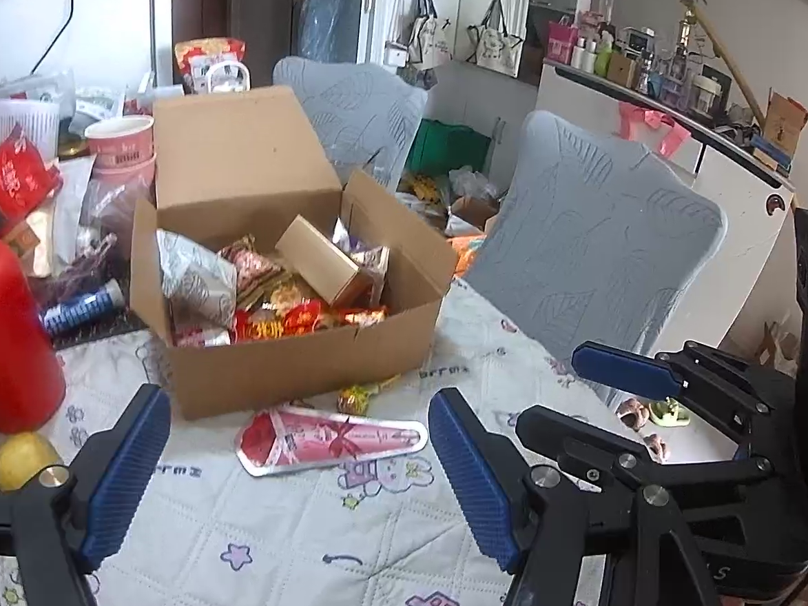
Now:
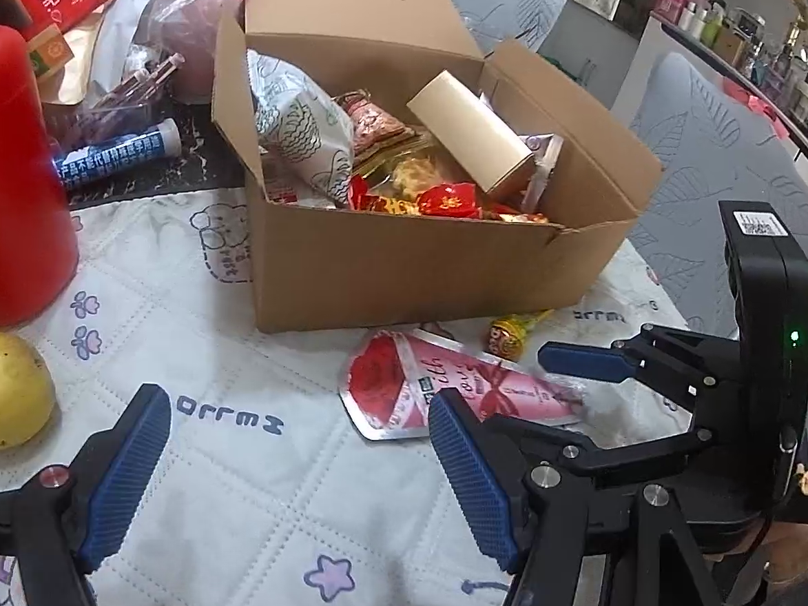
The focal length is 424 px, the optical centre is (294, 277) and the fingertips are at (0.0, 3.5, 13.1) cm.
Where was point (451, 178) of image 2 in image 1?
[308, 297]
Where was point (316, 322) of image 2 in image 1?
[221, 410]
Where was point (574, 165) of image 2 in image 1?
[402, 266]
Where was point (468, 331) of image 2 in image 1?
[325, 400]
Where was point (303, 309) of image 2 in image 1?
[210, 404]
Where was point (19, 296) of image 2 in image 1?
[32, 411]
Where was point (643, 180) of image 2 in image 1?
[447, 271]
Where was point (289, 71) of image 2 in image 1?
[183, 246]
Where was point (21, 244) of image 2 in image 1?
[29, 379]
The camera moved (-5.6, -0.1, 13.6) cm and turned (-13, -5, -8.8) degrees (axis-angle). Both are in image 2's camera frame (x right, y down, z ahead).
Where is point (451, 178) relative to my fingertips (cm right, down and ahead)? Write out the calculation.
In image 1: (308, 297)
Lens distortion: too large to triangulate
Estimated depth ≈ 28.1 cm
Right of the camera ≈ 11.2 cm
Down from the camera ≈ -7.0 cm
From the fingertips = (right, down, depth) - fingertips = (11.2, -7.0, 28.1) - (0.0, 3.5, 13.1) = (11.2, -10.5, 15.0) cm
Is that point where the fingertips would close? no
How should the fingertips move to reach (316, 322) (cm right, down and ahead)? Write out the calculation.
In image 1: (221, 410)
Lens distortion: too large to triangulate
Estimated depth ≈ 22.2 cm
Right of the camera = (x - centre x) × depth / focal length = (316 - 294) × 22.2 / 424 = 1.2 cm
Down from the camera = (y - centre y) × depth / focal length = (322 - 277) × 22.2 / 424 = 2.4 cm
From the fingertips = (right, down, depth) - fingertips = (1.2, 2.4, 22.2) - (0.0, 3.5, 13.1) = (1.2, -1.1, 9.1) cm
Is that point where the fingertips would close? no
